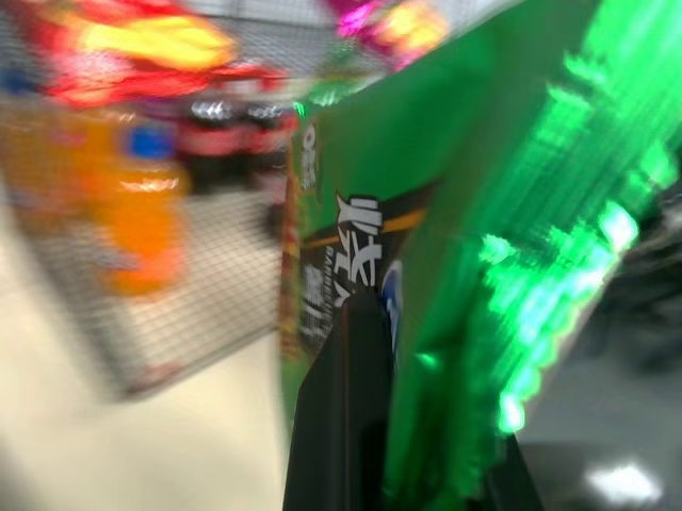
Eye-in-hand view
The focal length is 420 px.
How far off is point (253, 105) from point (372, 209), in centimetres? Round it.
approximately 43 centimeters
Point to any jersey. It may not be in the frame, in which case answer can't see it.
can't see it
